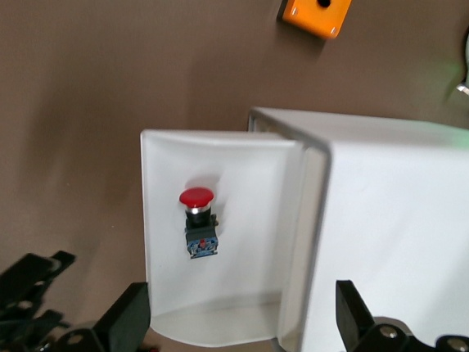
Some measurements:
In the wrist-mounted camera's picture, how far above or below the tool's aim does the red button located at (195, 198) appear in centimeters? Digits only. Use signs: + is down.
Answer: -1.9
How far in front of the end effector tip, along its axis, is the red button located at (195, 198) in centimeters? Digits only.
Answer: 13.7
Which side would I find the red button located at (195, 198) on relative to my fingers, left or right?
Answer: left
